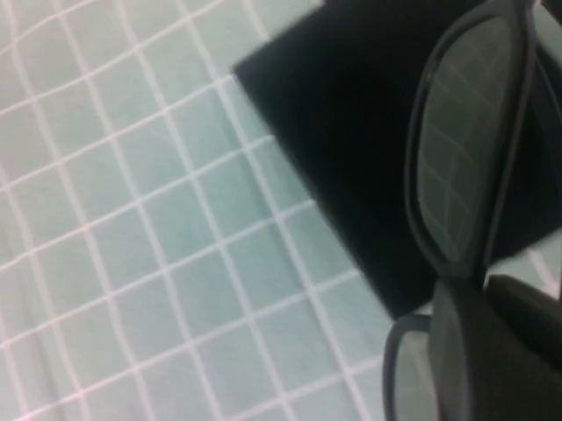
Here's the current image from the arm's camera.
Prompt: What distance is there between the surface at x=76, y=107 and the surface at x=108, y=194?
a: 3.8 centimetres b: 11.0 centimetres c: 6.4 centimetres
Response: c

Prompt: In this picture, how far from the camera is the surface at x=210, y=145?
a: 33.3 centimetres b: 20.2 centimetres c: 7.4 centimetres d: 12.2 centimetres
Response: a

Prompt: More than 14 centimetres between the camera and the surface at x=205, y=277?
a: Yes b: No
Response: a

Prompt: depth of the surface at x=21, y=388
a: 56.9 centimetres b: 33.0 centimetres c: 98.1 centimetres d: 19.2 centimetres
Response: b

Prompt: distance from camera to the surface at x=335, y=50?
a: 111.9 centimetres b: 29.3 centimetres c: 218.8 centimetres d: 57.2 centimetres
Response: b

